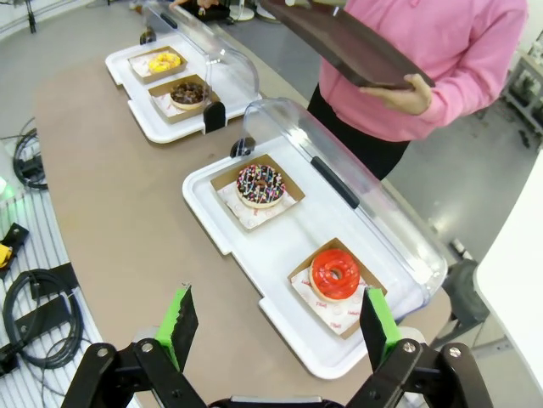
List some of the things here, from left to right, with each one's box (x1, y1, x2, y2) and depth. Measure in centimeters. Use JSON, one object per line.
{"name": "coiled black cable", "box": [3, 269, 83, 370], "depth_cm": 49.9}
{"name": "coiled black cable", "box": [13, 128, 48, 190], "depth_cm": 69.0}
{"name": "white display tray", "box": [105, 34, 255, 144], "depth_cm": 75.9}
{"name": "brown cardboard tray", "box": [128, 46, 188, 84], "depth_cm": 74.7}
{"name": "clear plastic lid", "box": [140, 1, 260, 116], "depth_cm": 80.1}
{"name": "brown cardboard tray", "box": [148, 74, 220, 124], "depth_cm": 71.9}
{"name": "yellow frosted donut", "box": [148, 52, 181, 73], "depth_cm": 76.6}
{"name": "chocolate sprinkle donut", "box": [171, 82, 204, 105], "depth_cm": 71.2}
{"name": "white display tray", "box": [182, 137, 423, 379], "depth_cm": 55.0}
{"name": "brown cardboard tray", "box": [210, 155, 305, 203], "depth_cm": 60.6}
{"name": "clear plastic lid", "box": [232, 99, 447, 303], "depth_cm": 49.5}
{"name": "chocolate sprinkle donut", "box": [237, 165, 285, 205], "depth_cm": 58.7}
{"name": "brown cardboard tray", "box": [288, 238, 387, 339], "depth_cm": 53.6}
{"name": "red frosted donut", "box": [309, 249, 361, 302], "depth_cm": 52.4}

